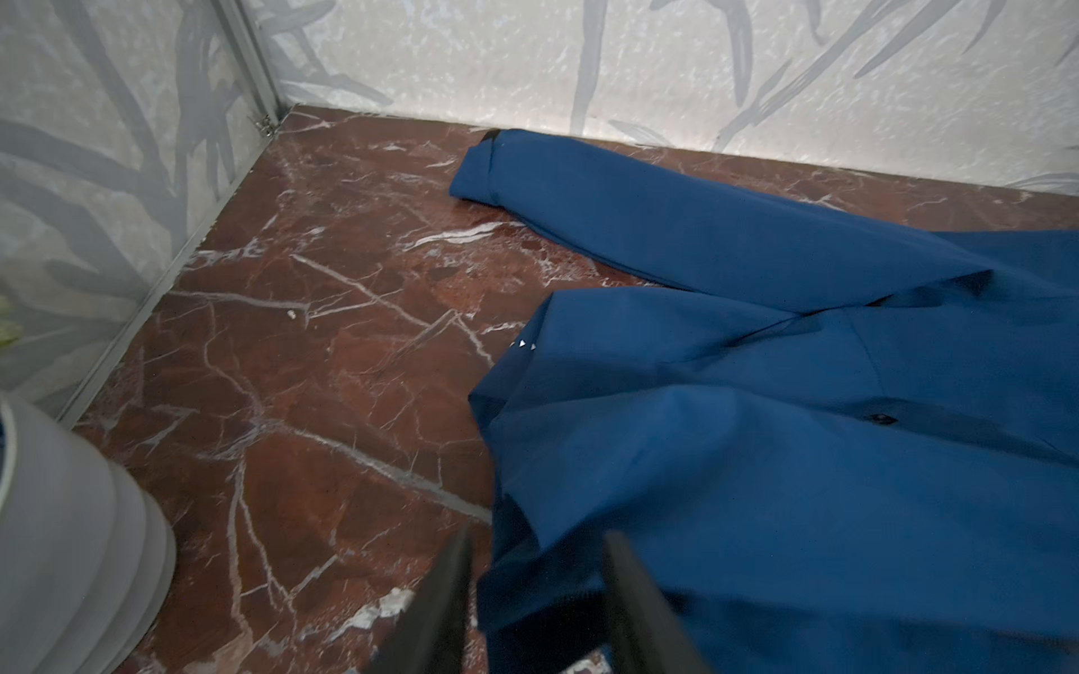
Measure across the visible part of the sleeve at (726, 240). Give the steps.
Actual size ≈ 39.4 cm
Endpoints: (458, 170), (910, 288)
Size in pixels = √((910 − 458)² + (288 − 170)²) = 467 px
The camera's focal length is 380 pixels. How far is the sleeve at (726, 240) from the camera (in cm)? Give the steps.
Distance from the camera = focal length × actual size / size in pixels = 380 × 39.4 / 467 = 32.1 cm
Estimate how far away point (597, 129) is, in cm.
51.7
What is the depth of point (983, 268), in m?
0.28
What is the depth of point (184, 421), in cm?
24.5
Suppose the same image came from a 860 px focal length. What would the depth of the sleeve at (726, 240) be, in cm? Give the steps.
Distance from the camera = focal length × actual size / size in pixels = 860 × 39.4 / 467 = 72.6 cm
